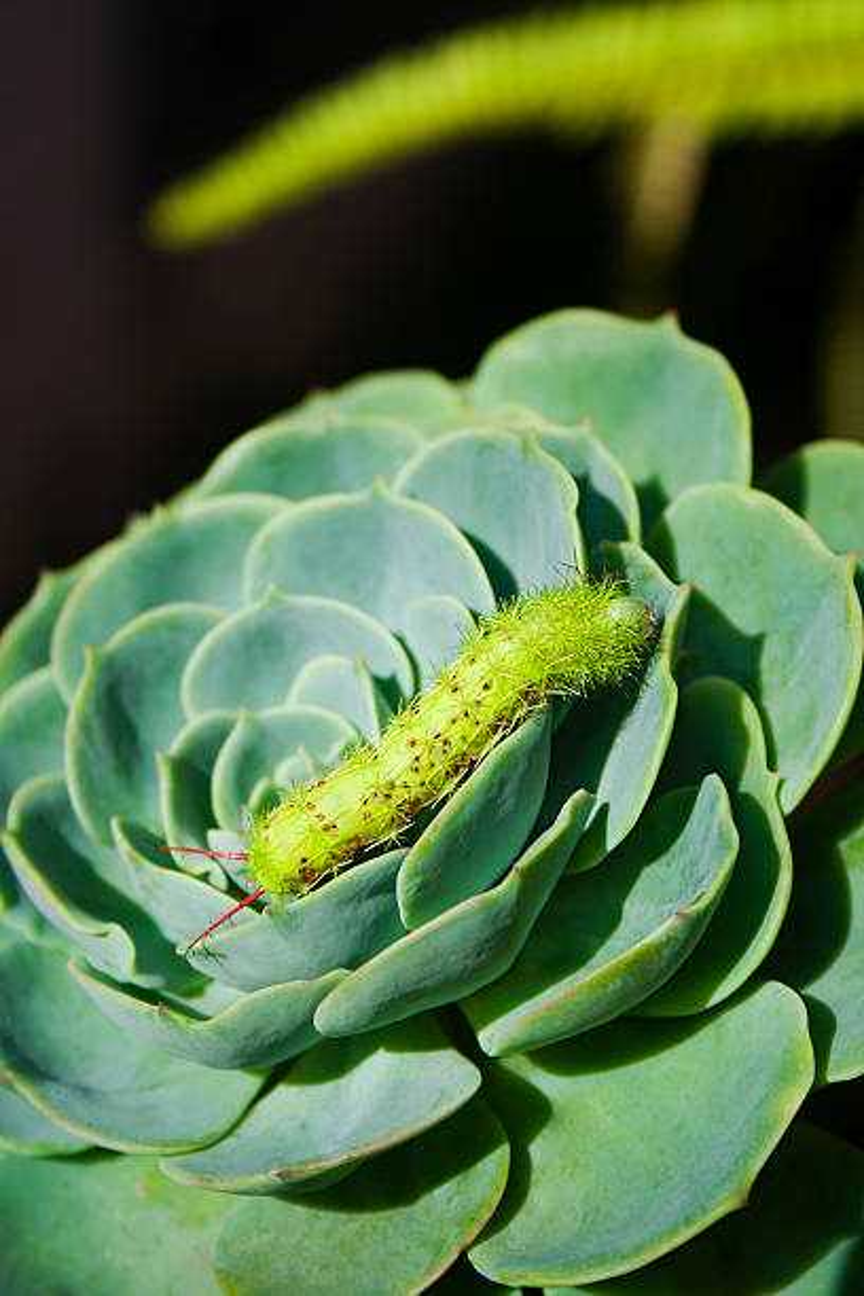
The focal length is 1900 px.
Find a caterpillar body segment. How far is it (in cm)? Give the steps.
Location: (454, 727)
Endpoints: (255, 875), (627, 596)
Apparent span = sqrt((627 - 255)^2 + (875 - 596)^2) = 465 px
Physical span: about 5.0 cm
Depth = focal length * physical span / apparent span = 1900 * 5.0 / 465 = 20.4 cm
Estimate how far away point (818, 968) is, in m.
0.206
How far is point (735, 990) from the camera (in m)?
0.201
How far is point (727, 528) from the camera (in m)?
0.217
